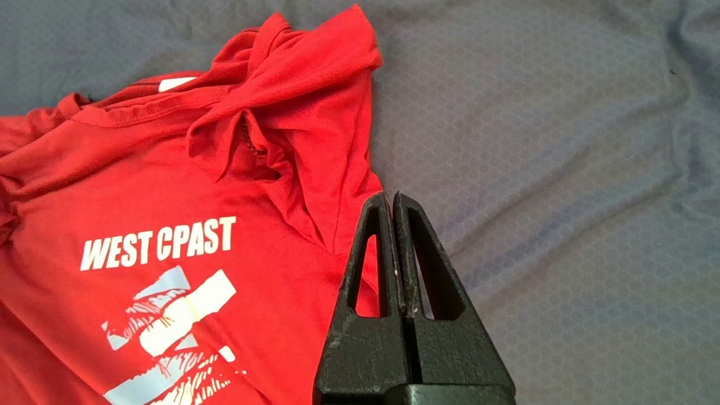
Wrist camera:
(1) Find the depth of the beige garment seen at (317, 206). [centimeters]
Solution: Beige garment not found.
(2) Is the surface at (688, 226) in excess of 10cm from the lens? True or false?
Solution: True.
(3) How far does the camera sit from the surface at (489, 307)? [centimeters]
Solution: 23.7
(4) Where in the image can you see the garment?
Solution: (169, 197)
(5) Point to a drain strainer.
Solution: Not in frame.
